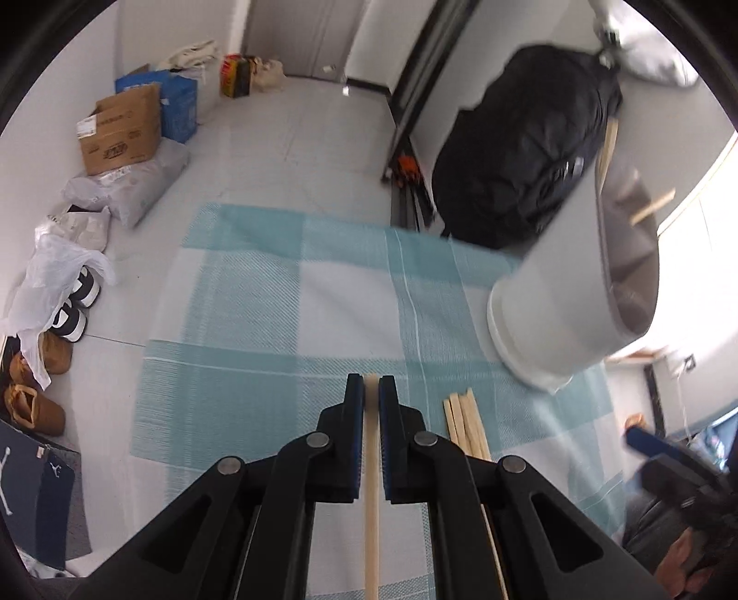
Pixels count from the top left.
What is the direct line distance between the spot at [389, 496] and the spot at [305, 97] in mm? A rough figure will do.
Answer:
1976 mm
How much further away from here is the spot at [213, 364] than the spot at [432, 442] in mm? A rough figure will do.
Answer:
69 mm
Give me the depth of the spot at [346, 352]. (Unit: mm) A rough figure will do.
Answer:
182 mm
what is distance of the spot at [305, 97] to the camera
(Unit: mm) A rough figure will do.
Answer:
1375 mm
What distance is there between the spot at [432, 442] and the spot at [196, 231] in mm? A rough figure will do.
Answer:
217 mm
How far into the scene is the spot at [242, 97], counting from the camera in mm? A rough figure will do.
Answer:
1199 mm
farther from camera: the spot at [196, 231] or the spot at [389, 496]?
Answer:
the spot at [196, 231]
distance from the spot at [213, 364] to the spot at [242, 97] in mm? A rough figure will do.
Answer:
1812 mm
